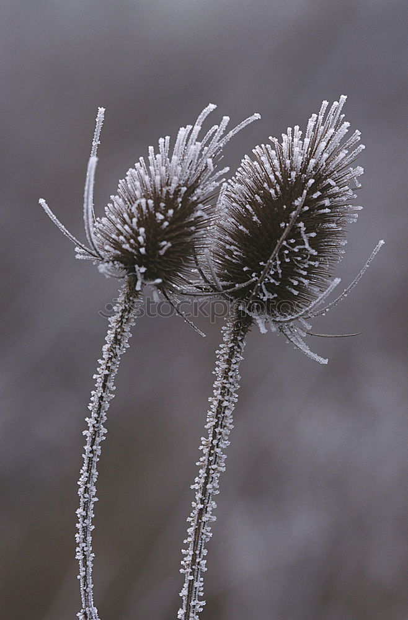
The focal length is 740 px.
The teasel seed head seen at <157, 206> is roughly 4.5 centimeters across.
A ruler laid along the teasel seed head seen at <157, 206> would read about 6.8 centimeters.
